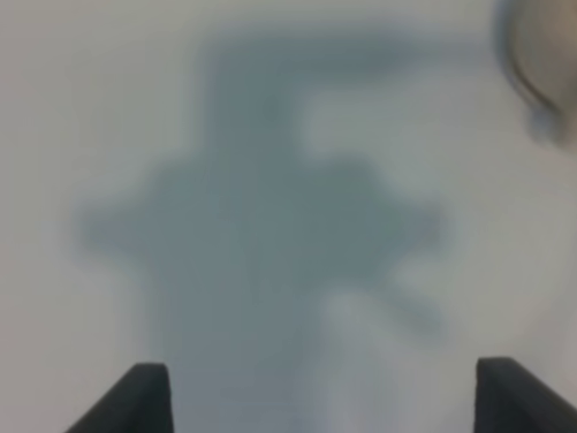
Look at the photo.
How much distance separates the camera from the spot at pixel column 418, row 93?
~41.3 centimeters
Tell me how far into the scene the spot at pixel column 557, row 104 sits, measured from the camera.
~36.7 centimeters
What distance separates the spot at pixel column 31, row 295 from the camera?
~39.0 centimeters
